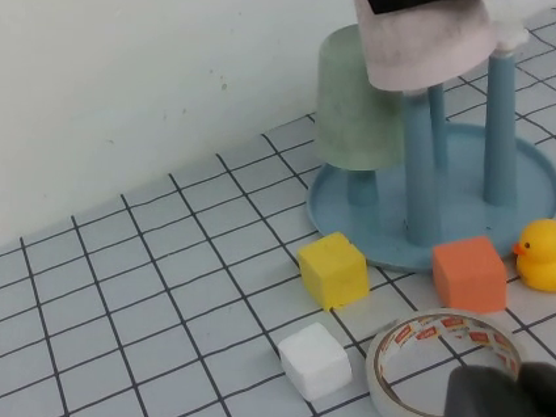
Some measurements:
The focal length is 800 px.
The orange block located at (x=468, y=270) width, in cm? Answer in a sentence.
A gripper closing on the orange block located at (x=468, y=270) needs an opening of about 4.4 centimetres.
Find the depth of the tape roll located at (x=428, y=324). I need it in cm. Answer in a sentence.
The z-distance from the camera to the tape roll located at (x=428, y=324) is 50.1 centimetres.
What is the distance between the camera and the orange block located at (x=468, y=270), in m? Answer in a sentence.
The orange block located at (x=468, y=270) appears at a camera distance of 0.498 metres.
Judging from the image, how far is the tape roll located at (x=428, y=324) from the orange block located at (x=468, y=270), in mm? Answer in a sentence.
The vector from the tape roll located at (x=428, y=324) to the orange block located at (x=468, y=270) has a length of 42 millimetres.
